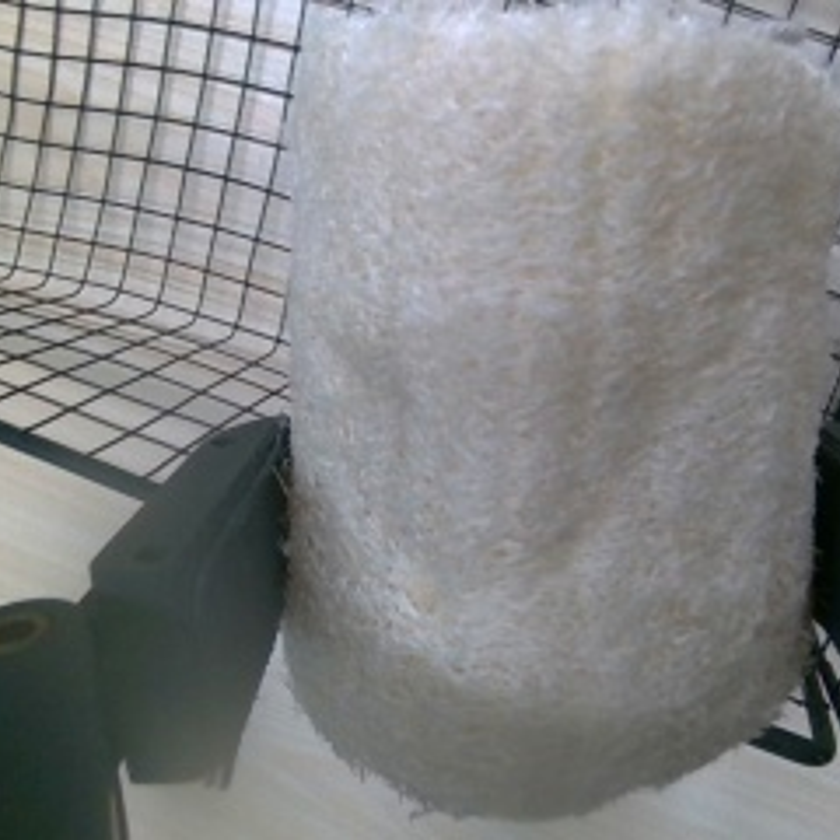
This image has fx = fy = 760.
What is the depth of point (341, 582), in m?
0.080
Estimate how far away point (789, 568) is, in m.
0.080
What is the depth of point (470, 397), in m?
0.068
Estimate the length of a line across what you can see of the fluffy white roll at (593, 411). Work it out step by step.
Actual span ~ 5.5 cm
Endpoints: (293, 404), (821, 417)
Span in the image = sqrt((821 - 293)**2 + (417 - 404)**2) = 528 px
